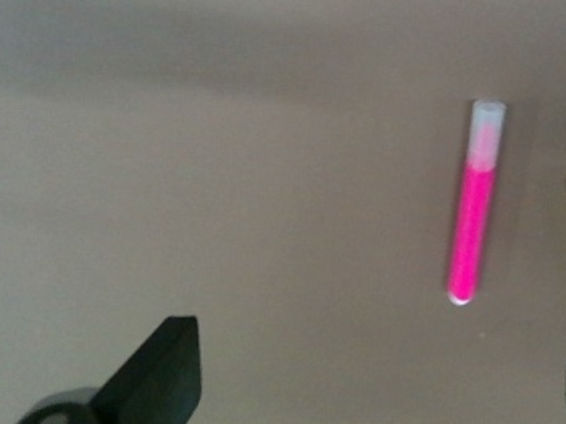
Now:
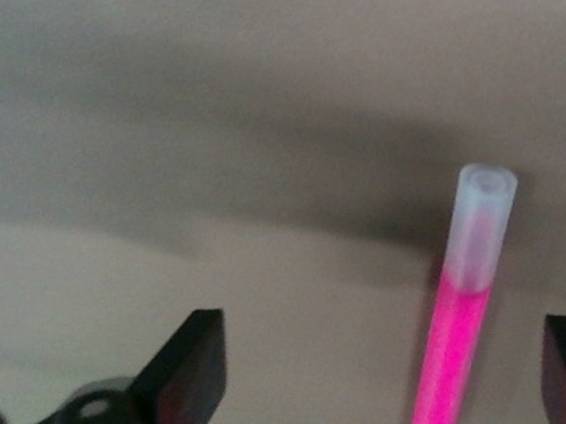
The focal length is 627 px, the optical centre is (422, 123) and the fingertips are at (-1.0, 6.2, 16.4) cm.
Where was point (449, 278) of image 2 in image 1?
[471, 164]
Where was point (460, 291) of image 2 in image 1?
[478, 171]
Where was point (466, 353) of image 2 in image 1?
[484, 211]
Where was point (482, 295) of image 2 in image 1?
[491, 173]
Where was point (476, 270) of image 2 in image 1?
[487, 158]
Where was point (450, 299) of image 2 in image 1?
[472, 177]
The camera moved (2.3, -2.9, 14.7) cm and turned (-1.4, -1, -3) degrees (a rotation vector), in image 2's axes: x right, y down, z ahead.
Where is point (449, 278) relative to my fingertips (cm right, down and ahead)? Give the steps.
In image 1: (471, 164)
Lens distortion: small
With the camera's turn undone = (471, 164) rotated by (1.4, 1, 3) degrees = (480, 151)
Parallax in y = 151 − 278 = -127 px
Pixels from centre = 151 − 123 = 28 px
Depth = (focal length × move down − pixels from centre × move ahead) ÷ parallax = (627 × (-2.9) − 28 × 14.7) ÷ (-127) = (-1818.3 − 411.6) ÷ (-127) = -2229.9 ÷ (-127) = 17.6 cm
Right of the camera = (x − centre x) × depth ÷ focal length = (449 − 422) × 17.6 ÷ 627 = 0.8 cm
Down from the camera = (y − centre y) × depth ÷ focal length = (278 − 123) × 17.6 ÷ 627 = 4.4 cm
Offset = (right, down, depth) − fingertips = (0.8, 4.4, 17.6) − (-1.0, 6.2, 16.4) = (1.8, -1.8, 1.2) cm
Between the fingers? maybe
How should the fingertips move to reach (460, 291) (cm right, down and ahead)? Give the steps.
In image 1: (478, 171)
Lens distortion: small
With the camera's turn undone = (478, 171) rotated by (1.4, 1, 3) degrees = (487, 159)
Parallax in y = 159 − 291 = -132 px
Pixels from centre = 159 − 123 = 36 px
Depth = (focal length × move down − pixels from centre × move ahead) ÷ parallax = (627 × (-2.9) − 36 × 14.7) ÷ (-132) = (-1818.3 − 529.2) ÷ (-132) = -2347.5 ÷ (-132) = 17.8 cm
Right of the camera = (x − centre x) × depth ÷ focal length = (460 − 422) × 17.8 ÷ 627 = 1.1 cm
Down from the camera = (y − centre y) × depth ÷ focal length = (291 − 123) × 17.8 ÷ 627 = 4.8 cm
Offset = (right, down, depth) − fingertips = (1.1, 4.8, 17.8) − (-1.0, 6.2, 16.4) = (2.1, -1.4, 1.4) cm
Between the fingers? maybe
